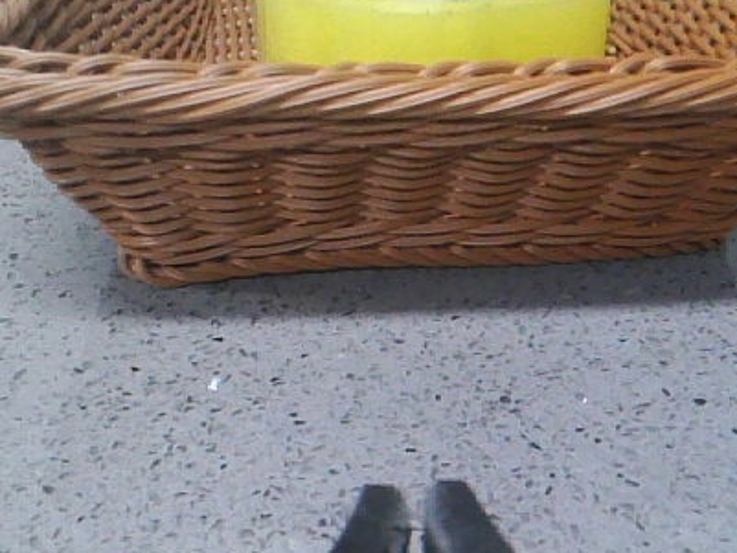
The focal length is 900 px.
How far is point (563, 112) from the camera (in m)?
0.196
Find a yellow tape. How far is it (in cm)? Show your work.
Pixel: (430, 6)
Endpoints: (254, 0), (611, 0)
Apparent span = 611 - 254 = 357 px
Real span ≈ 10.4 cm
Distance = focal length · real span / apparent span = 900 · 10.4 / 357 = 26.2 cm
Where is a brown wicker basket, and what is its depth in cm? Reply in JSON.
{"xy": [430, 135], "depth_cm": 20.4}
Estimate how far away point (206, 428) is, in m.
0.202
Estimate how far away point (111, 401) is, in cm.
21.0
